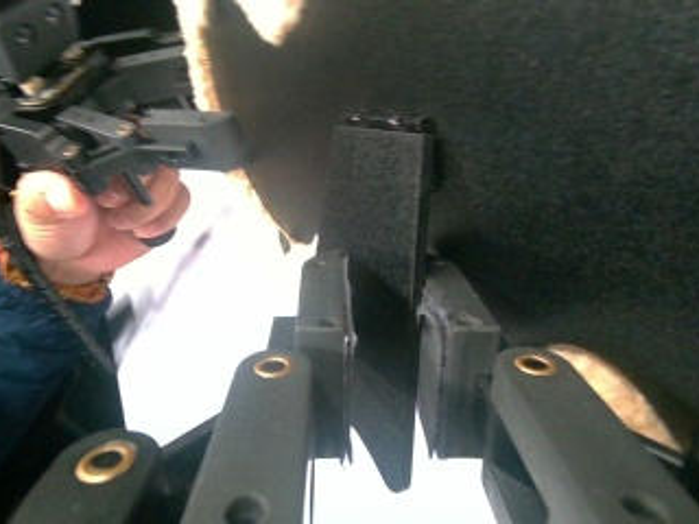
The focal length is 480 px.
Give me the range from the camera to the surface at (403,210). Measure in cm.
About 9.6 cm.
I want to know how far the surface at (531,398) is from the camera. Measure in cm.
About 6.1 cm.
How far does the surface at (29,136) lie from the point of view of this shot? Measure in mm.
About 191 mm.
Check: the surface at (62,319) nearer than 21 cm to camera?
Nope.
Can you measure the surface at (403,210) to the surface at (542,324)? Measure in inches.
About 2.1 in.
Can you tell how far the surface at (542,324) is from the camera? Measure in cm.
About 12.2 cm.
